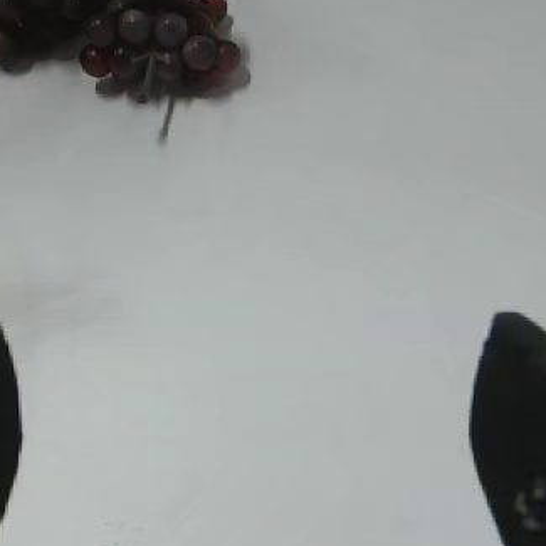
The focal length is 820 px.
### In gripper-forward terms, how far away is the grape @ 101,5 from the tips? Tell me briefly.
14.2 inches more.

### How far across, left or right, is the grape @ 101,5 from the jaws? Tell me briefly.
2.9 inches left, more or less.

